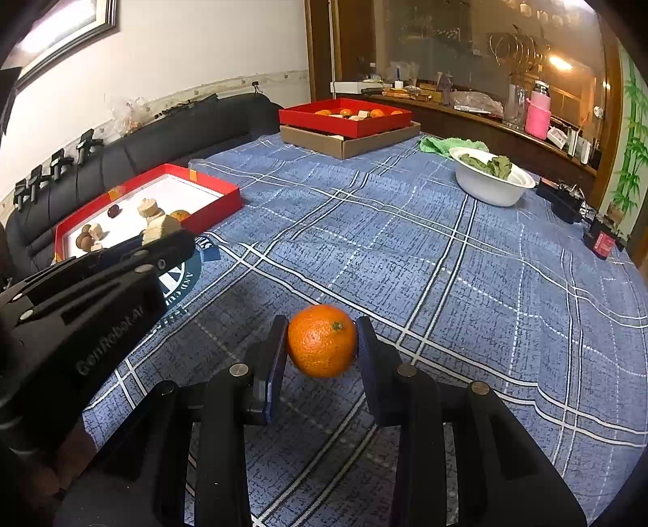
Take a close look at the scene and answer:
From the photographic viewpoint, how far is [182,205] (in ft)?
1.034

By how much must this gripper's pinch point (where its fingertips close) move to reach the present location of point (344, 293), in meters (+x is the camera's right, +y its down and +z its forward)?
(0.017, -0.014, 0.065)

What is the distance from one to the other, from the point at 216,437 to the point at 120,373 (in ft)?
0.531

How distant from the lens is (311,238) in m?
0.250

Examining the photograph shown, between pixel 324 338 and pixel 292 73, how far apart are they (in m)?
1.769

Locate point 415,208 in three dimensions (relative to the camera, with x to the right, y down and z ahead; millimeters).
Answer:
(117, -68, 286)

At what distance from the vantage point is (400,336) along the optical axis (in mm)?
161

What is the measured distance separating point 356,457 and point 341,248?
17.4 cm

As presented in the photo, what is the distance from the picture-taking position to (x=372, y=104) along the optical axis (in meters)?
0.554

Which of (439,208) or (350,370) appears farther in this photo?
(439,208)

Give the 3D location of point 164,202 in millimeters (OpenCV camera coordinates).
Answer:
(-248, -99, 329)

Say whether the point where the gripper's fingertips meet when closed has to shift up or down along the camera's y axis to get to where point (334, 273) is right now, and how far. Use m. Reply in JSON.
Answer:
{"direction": "up", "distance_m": 0.029}

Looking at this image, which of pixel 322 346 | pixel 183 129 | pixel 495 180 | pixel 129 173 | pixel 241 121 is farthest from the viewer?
pixel 241 121

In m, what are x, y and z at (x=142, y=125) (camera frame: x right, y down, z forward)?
(-0.939, -0.730, 0.904)

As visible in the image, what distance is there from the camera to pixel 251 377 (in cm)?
7.4

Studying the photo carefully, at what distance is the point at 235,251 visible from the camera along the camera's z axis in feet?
0.769

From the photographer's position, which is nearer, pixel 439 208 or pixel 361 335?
pixel 361 335

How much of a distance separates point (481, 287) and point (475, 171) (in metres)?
0.177

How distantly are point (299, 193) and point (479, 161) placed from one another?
0.913 feet

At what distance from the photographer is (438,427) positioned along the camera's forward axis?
0.164 feet

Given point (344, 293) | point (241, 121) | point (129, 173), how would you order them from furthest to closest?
point (241, 121) → point (129, 173) → point (344, 293)

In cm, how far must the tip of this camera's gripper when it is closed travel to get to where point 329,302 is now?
5.9

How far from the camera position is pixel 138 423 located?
4.7cm

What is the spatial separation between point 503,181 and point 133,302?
372mm

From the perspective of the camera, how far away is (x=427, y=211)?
0.918ft

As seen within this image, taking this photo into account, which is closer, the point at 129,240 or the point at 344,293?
the point at 129,240

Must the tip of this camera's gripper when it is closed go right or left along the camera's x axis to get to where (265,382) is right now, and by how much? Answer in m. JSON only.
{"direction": "left", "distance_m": 0.019}
